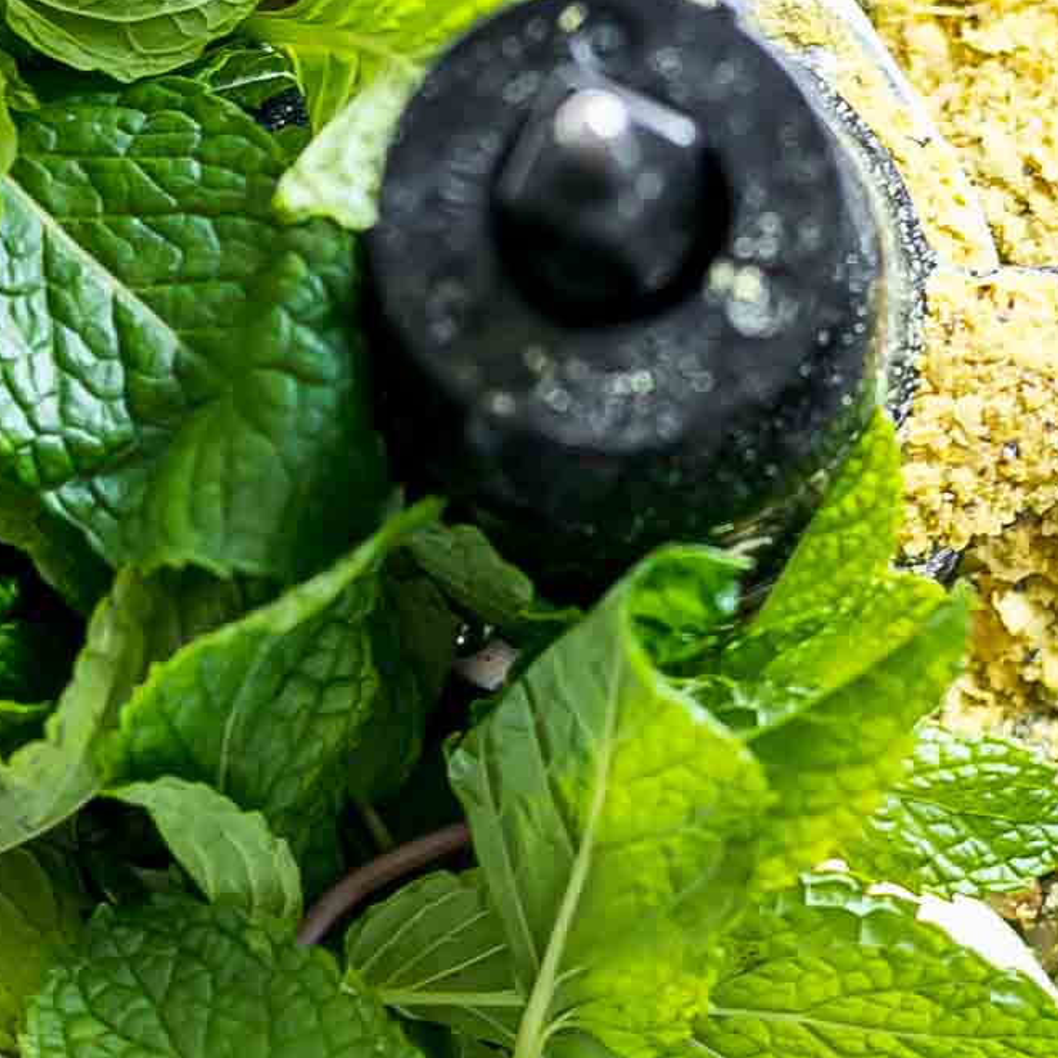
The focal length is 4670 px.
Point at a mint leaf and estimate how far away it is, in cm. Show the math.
Pixel: (615, 813)
Endpoints: (588, 1036), (641, 564)
Span in the image = √((641 - 588)² + (1036 - 564)²) = 475 px
Real span ≈ 4.0 cm
Depth = focal length · real span / span in the image = 4670 · 4.0 / 475 = 39.3 cm
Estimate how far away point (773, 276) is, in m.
0.384
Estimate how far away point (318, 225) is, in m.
0.399
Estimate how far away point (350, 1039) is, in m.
0.409
